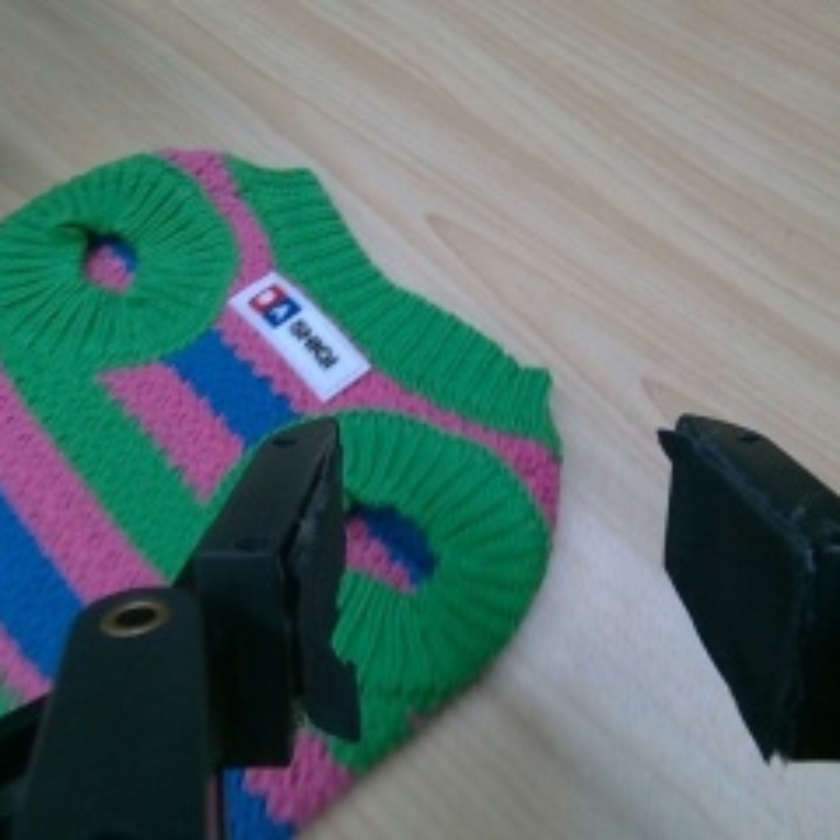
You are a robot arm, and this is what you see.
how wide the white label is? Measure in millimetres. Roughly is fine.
15
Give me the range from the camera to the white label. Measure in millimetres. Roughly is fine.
179
